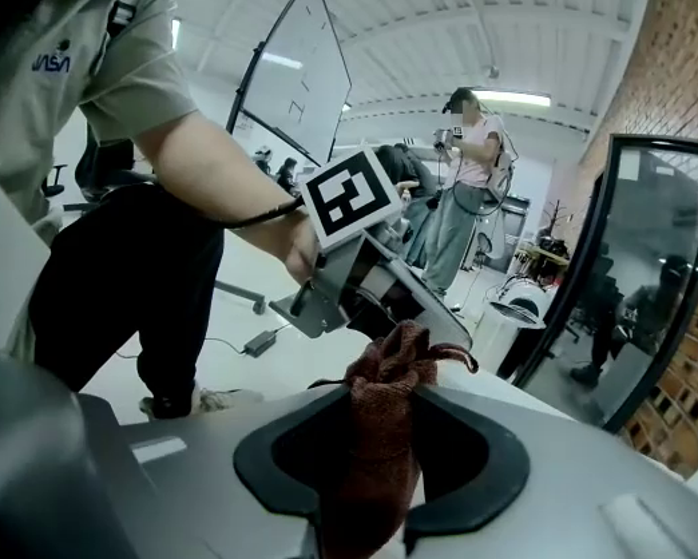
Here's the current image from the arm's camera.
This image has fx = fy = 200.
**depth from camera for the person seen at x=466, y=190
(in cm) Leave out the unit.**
113.9

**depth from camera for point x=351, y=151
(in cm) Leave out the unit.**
13.9

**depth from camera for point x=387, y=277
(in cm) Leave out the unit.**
15.1

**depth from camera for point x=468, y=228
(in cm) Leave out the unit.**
123.3

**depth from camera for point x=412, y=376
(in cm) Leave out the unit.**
9.3

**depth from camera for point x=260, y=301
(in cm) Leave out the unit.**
83.0

